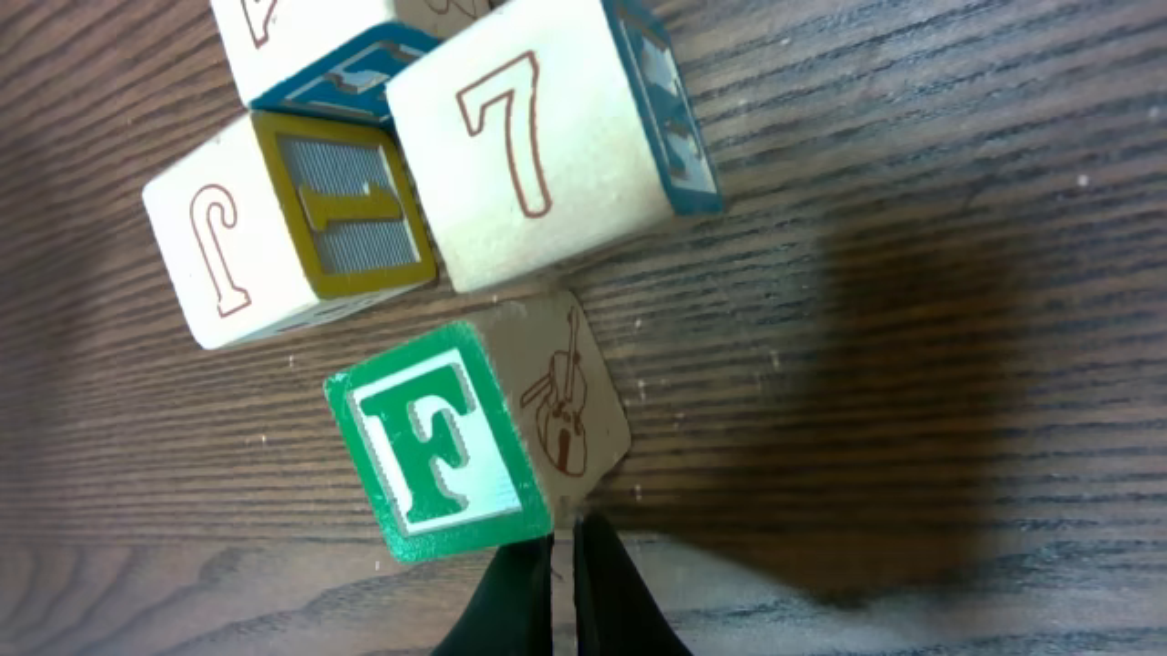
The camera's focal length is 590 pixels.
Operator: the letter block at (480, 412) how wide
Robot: 2.9 centimetres
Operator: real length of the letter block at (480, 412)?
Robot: 4.1 centimetres
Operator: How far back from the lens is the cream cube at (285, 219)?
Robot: 8.5 centimetres
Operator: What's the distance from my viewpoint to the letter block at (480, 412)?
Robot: 7.6 centimetres
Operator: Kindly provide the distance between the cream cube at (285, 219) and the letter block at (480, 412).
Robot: 4.1 centimetres
